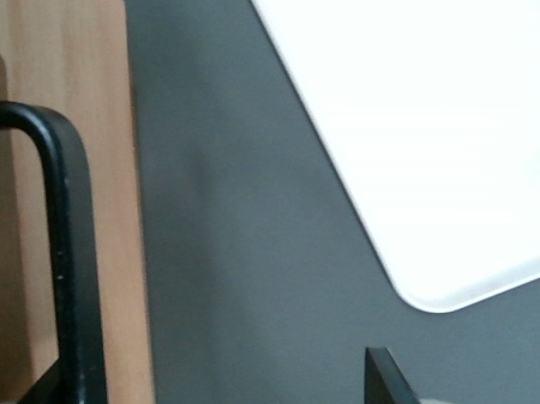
Length of the straight line joining the surface at (175, 158) and the handle at pixel (69, 271)? Give it in millimetres.
Straight line: 297 mm.

Pick the nearer of the surface at (240, 29) and the surface at (17, 107).
The surface at (17, 107) is closest.

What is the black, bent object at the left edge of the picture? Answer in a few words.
A curved bar-like handle

Camera distance of the handle at pixel (69, 271)? Give it in millimetres.
I'd say 114 mm.

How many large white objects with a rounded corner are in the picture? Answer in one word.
One

For this image, determine the depth of the surface at (358, 387). Give it in millimetres.
Approximately 398 mm.

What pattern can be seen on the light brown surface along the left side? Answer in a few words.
Faint wood grain

